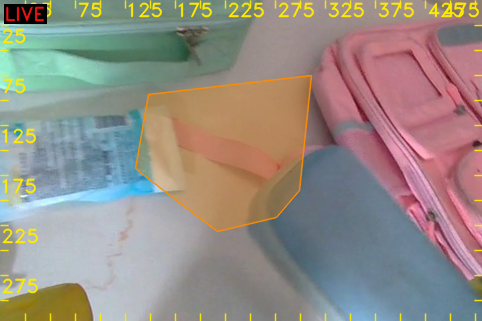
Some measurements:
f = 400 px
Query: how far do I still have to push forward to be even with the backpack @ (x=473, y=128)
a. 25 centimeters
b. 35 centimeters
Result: b.
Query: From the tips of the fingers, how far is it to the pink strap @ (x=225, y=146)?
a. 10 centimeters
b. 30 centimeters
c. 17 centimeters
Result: b.
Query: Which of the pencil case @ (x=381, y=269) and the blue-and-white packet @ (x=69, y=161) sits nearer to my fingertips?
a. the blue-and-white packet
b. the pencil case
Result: b.
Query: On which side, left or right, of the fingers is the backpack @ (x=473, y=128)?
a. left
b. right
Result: b.
